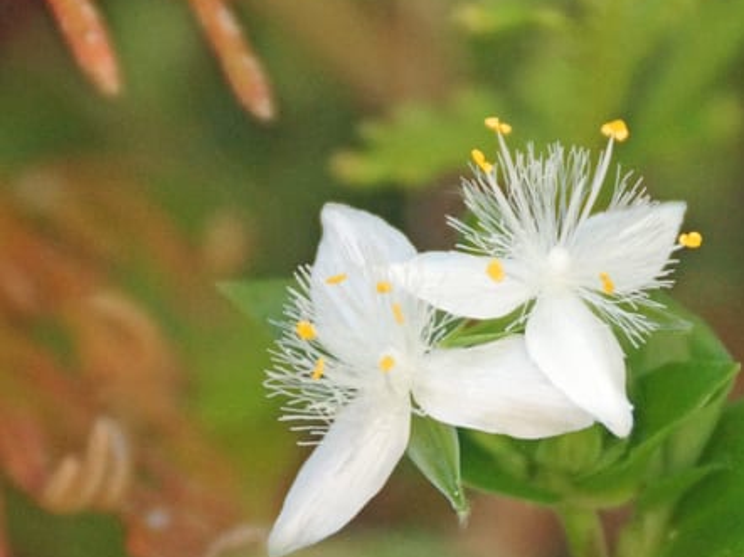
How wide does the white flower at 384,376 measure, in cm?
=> I'd estimate 1.6 cm.
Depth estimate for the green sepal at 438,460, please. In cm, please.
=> 10.7 cm from the camera.
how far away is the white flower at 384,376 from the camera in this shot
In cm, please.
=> I'd estimate 10.9 cm.
